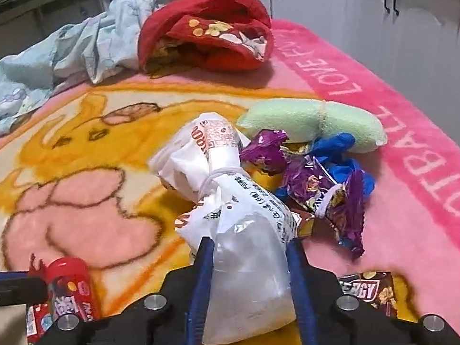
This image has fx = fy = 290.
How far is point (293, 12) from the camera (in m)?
1.31
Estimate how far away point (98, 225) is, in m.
0.22
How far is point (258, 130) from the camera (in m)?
0.24
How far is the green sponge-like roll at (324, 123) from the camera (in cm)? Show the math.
Physical span: about 11.9 cm
Endpoints: (246, 112), (385, 133)
Span in pixels = sqrt((385 - 246)^2 + (133 - 112)^2) = 141 px
Depth = focal length * physical span / span in pixels = 290 * 11.9 / 141 = 24.5 cm
